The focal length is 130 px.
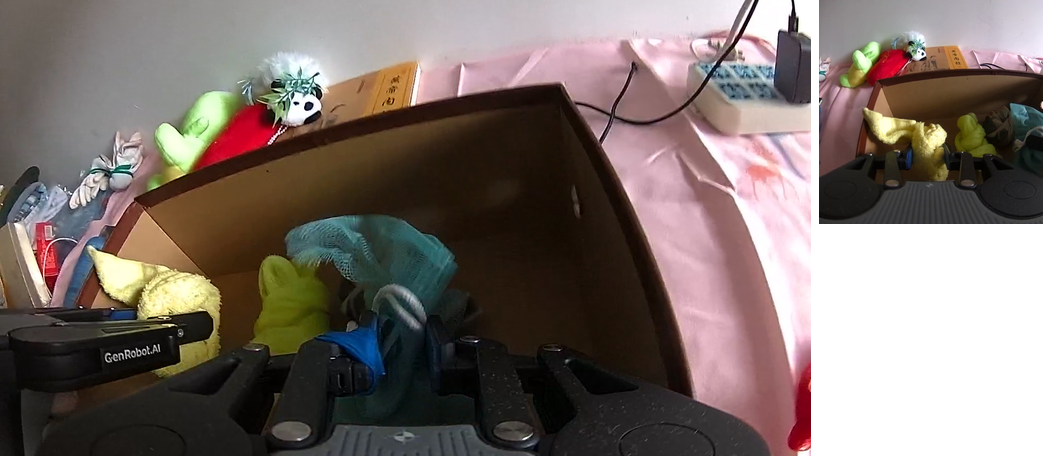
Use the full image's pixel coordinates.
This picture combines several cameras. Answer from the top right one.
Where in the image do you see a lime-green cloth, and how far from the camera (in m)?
(971, 136), 0.181 m

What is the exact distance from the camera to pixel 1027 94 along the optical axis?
0.218m

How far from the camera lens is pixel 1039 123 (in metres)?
0.129

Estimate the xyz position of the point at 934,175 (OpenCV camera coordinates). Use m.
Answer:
(0.003, 0.062, 0.114)

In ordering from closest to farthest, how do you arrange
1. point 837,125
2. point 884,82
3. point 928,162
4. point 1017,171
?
point 1017,171 → point 928,162 → point 884,82 → point 837,125

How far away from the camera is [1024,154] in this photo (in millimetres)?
129

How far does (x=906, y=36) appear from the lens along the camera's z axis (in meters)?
0.349

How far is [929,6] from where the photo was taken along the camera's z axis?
1.037ft

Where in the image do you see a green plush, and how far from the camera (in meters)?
[862,64], 0.302 meters

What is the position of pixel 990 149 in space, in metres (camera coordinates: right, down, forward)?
(0.088, 0.055, 0.168)

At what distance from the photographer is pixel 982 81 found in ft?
0.616

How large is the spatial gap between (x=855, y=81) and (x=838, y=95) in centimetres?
7.2

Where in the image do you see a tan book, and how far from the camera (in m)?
(944, 58), 0.383 m

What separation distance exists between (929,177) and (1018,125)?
13.9 centimetres

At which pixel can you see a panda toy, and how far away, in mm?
(917, 52), 361 mm

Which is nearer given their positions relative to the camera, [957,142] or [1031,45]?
[957,142]

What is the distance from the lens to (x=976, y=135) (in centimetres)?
18.0

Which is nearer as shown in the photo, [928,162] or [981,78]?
[928,162]

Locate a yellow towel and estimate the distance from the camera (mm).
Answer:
(899, 131), 137 mm

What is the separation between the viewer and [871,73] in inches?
12.56

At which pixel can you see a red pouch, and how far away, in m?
(888, 67), 0.320 m

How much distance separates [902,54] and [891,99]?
0.222 m

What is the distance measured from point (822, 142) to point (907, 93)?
25.3 cm
